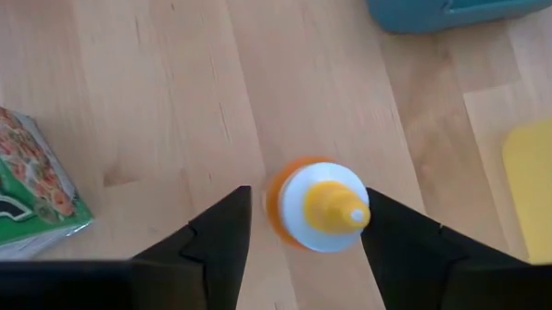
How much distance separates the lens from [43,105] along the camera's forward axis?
179 millimetres

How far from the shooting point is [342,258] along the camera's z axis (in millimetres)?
184

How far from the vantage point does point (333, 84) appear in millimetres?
194

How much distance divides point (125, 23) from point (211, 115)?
3.15 inches

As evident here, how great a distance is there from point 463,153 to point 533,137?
0.047 meters

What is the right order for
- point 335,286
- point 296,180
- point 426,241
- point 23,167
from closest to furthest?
point 426,241 → point 296,180 → point 23,167 → point 335,286

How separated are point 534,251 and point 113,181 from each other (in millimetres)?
266

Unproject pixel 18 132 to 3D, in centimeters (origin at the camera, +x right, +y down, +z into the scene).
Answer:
(-13.3, -1.1, 15.5)

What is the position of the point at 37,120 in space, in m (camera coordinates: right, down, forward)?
(-0.142, -0.020, 0.179)

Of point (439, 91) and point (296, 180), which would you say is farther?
point (439, 91)

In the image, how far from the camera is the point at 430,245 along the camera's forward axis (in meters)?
0.065

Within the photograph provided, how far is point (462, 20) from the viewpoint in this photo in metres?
0.179

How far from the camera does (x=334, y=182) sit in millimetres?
90

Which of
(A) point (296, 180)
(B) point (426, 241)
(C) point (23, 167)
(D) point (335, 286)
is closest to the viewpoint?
(B) point (426, 241)

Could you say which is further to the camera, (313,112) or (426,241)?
(313,112)

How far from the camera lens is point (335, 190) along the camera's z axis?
86 mm

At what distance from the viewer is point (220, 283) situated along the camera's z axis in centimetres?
6.9

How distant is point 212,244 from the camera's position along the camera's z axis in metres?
0.065

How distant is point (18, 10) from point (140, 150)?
4.51 inches

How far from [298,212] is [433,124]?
0.150 metres

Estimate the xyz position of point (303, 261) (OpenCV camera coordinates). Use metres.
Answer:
(0.017, 0.064, 0.182)

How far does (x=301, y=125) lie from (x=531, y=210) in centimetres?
15.6

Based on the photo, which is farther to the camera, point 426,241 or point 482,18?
point 482,18
